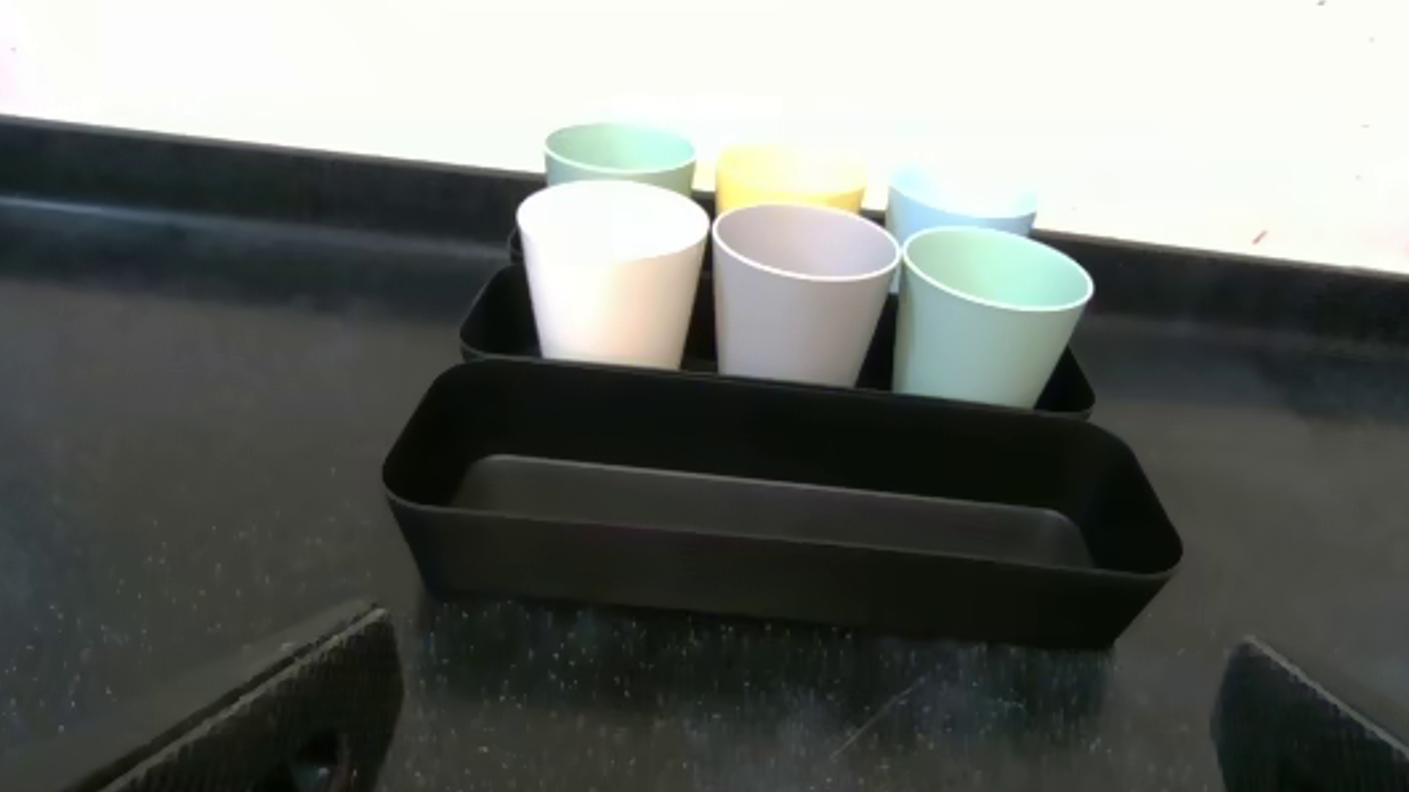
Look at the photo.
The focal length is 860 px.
Along its longest axis, the black tray at <602, 485> measures 26 cm.
